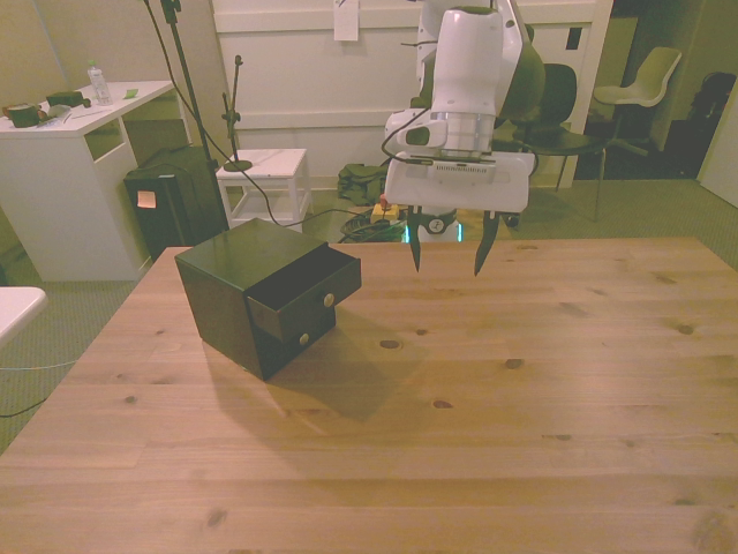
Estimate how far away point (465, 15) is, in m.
0.540
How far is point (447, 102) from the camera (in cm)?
57.1
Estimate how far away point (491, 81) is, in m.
0.557
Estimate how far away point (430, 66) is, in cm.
61.1
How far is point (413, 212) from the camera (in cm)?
63.9
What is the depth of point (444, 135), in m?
0.576
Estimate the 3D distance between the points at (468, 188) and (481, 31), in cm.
18.8
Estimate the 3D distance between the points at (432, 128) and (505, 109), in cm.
14.6
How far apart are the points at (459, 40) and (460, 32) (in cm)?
0.9
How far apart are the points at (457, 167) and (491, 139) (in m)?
0.056
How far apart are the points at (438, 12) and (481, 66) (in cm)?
29.1
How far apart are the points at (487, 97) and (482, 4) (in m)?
0.260
